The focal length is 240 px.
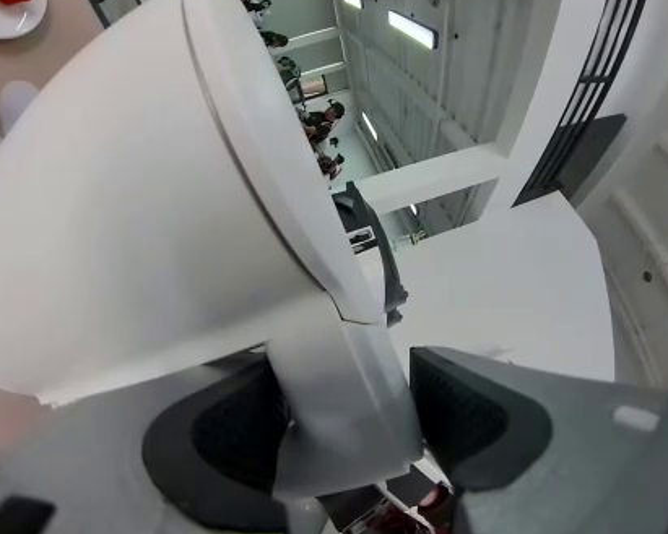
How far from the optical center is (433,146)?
10.859 ft

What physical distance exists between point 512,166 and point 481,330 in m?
1.583

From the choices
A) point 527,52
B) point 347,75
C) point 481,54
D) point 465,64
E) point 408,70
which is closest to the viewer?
point 527,52

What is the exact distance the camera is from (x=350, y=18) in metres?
3.657

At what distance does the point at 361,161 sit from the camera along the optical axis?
4825mm

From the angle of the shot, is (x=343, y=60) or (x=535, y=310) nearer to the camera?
(x=535, y=310)

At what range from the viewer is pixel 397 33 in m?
2.661

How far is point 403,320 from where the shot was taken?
234.7cm

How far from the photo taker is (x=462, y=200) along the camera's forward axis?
296.1 cm

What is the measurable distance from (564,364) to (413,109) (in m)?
4.060

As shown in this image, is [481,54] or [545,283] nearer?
[481,54]

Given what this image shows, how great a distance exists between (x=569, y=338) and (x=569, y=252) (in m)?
0.998

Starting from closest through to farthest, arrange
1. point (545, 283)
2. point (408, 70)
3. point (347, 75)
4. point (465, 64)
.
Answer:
point (465, 64)
point (545, 283)
point (408, 70)
point (347, 75)

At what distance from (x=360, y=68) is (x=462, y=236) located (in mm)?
4428

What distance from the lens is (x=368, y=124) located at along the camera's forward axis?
4.908 meters

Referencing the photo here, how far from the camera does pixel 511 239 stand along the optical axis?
2.375 meters

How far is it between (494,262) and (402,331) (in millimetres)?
1260

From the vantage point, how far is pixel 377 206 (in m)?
1.820

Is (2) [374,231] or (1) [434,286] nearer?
(2) [374,231]

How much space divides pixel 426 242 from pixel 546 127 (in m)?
1.632

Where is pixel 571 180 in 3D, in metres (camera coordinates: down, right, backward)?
(-1.418, 4.267, -3.105)

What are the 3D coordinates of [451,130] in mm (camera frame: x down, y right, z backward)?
(-1717, 1487, -2609)

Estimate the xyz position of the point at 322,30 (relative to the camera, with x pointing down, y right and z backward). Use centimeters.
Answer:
(-533.7, -36.0, -405.5)
